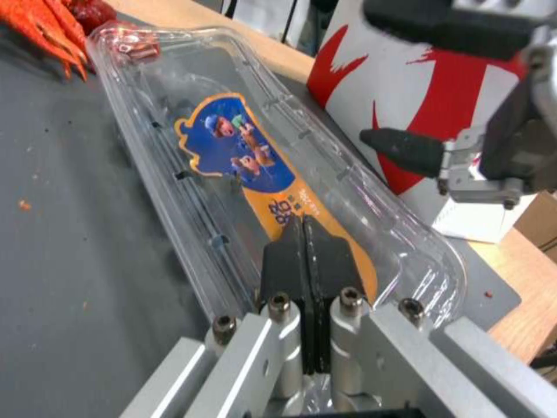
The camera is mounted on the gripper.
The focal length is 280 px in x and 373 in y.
Distance of the point at column 175, row 397 from the lens? Tell me briefly.
I'd say 7.1 cm.
Find the real distance, not the image one, between the point at column 349, row 21 and the point at column 46, row 347. Tell me briefly.
42.7 cm or so.
Please tell me the depth of the point at column 80, row 321 as seen from the camera. Tell me briefly.
It's 9.9 cm away.
How do the point at column 46, row 347 and the point at column 156, row 44 compare, which is closer to the camera? Use a full sentence.
The point at column 46, row 347 is closer to the camera.
